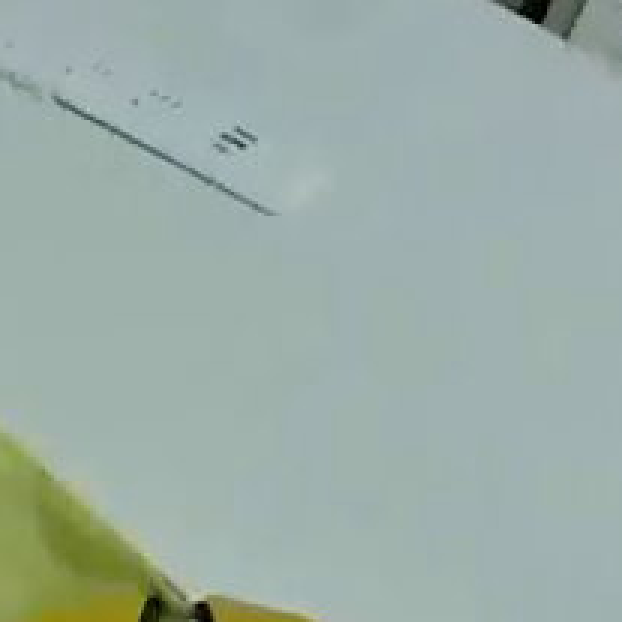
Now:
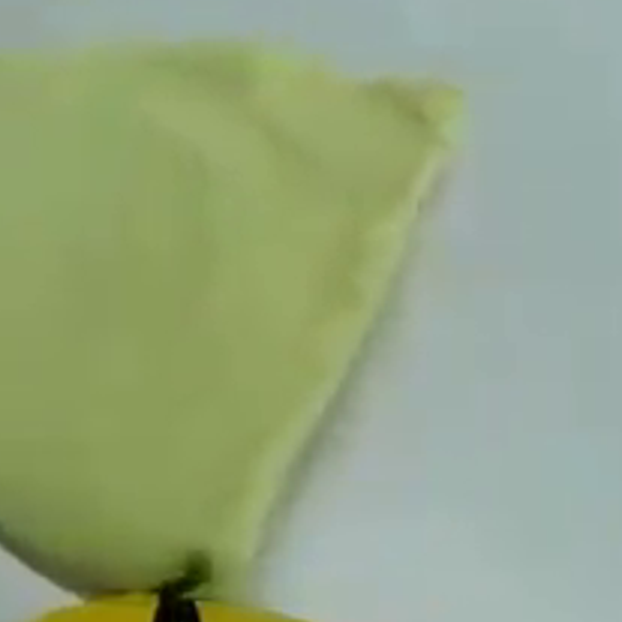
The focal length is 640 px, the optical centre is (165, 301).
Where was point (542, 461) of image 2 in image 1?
out of view
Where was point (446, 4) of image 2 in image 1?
[320, 277]
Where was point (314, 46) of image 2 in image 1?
[49, 337]
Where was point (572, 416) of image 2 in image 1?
out of view
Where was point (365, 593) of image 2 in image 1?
out of view
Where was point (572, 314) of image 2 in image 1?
out of view
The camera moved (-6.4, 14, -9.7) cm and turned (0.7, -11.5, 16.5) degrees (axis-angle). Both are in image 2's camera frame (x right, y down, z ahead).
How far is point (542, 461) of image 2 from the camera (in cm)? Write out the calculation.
In image 1: out of view, so can't triangulate
Estimated depth: about 12.3 cm
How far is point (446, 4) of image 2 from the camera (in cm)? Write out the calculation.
In image 1: (320, 277)
Lens distortion: too large to triangulate
Estimated depth: about 30.6 cm
